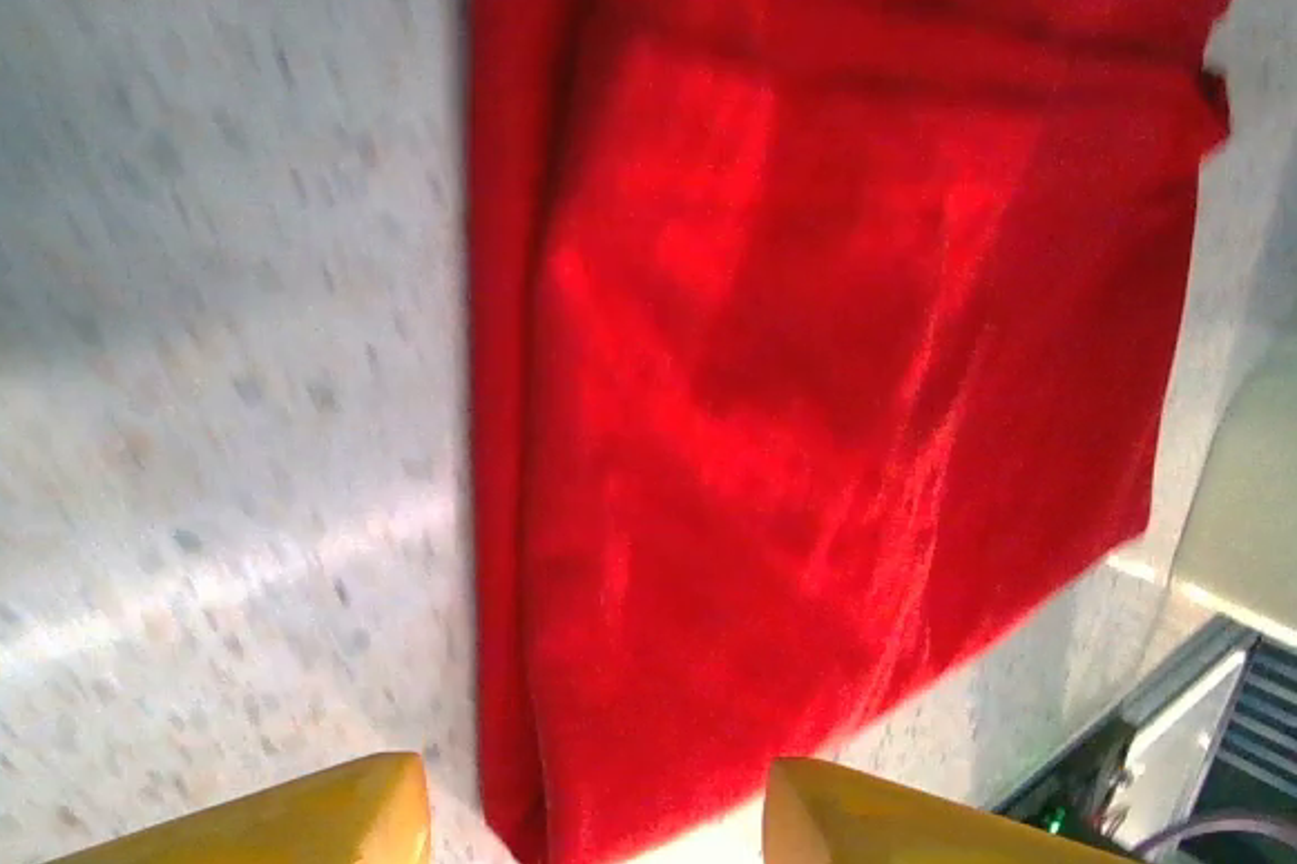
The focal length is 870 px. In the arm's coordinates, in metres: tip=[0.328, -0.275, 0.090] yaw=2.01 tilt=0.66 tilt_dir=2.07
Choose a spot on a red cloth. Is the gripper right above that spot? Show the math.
Red cloth: at (833, 217)
Spot straight below the gripper: (321, 530)
Gap right in the image ≈ 0.108 m
Gap up in the image ≈ 0.045 m
Image right, in the arm's axes = (cos(yaw), sin(yaw)) = (cos(2.01), sin(2.01)) = (-0.425, 0.905)
Image up, in the arm's axes = (-sin(yaw), cos(yaw)) = (-0.905, -0.425)
Move = gap right × image right + gap up × image up = 0.108 × (-0.425, 0.905) + 0.045 × (-0.905, -0.425) = (-0.087, 0.079) m
Target = tip + move = (0.328, -0.275) + (-0.087, 0.079) = (0.241, -0.196) m
Distance to move = √((-0.087)² + 0.079²) = 0.118 m
Lined up (within 0.02 m)? 0.118 ≥ 0.02, so no
